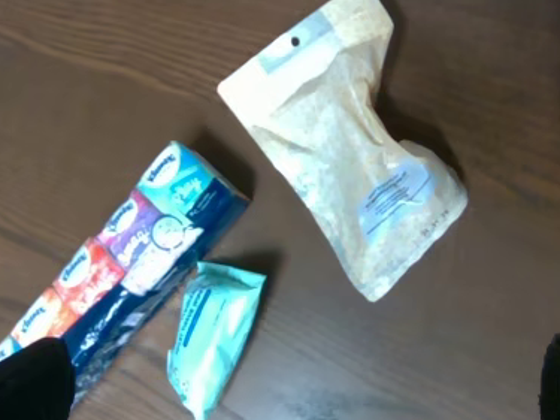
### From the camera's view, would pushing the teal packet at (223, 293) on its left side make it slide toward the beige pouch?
Yes

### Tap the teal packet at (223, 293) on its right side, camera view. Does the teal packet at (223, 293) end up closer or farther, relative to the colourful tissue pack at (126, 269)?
Closer

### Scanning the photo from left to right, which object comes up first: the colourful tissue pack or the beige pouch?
The colourful tissue pack

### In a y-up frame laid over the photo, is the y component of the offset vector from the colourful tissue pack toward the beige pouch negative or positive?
Positive

